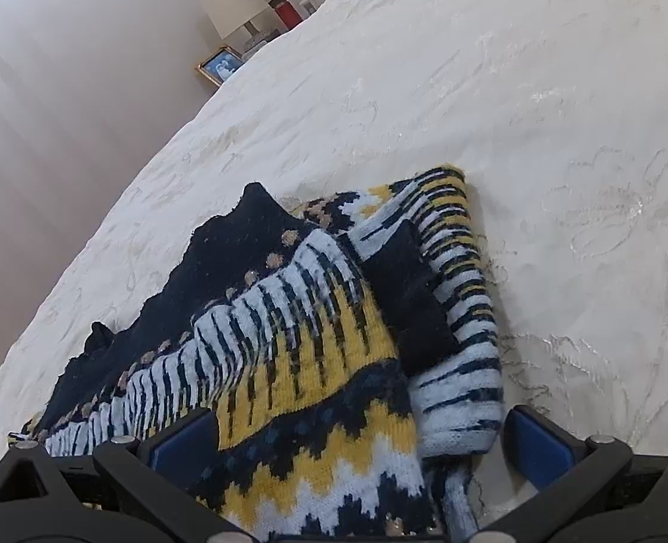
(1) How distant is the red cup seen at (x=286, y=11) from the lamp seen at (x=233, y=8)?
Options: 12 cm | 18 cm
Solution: 18 cm
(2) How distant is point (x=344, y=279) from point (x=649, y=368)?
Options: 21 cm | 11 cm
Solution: 11 cm
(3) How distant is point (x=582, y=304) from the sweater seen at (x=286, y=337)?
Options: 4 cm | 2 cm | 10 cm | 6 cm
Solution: 10 cm
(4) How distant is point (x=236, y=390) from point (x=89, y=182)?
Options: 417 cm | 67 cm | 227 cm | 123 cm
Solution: 123 cm
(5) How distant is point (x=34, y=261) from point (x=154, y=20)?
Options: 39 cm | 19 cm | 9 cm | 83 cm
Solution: 83 cm
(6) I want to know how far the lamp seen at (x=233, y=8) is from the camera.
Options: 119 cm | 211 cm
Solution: 119 cm
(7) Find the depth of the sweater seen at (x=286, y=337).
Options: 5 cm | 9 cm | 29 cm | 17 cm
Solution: 17 cm
